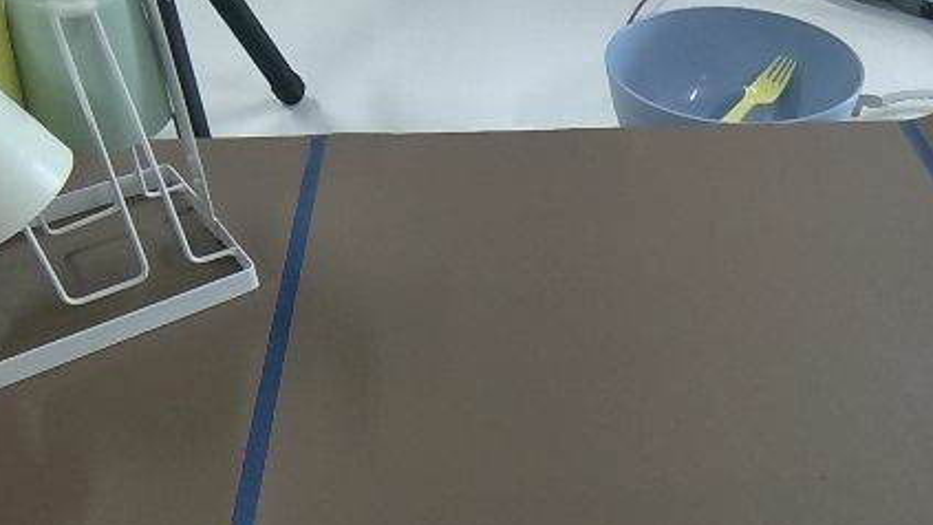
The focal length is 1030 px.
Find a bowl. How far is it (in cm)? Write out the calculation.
Position in the image: (682, 65)
Edges: (607, 67), (859, 62)
Span in pixels = √((859 - 607)² + (67 - 62)²) = 252 px
Physical span ≈ 19.3 cm
Distance from the camera = focal length · physical span / span in pixels = 1030 · 19.3 / 252 = 78.9 cm
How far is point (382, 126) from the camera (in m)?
0.889
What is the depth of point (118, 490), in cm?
45.3
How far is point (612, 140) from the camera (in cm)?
67.8
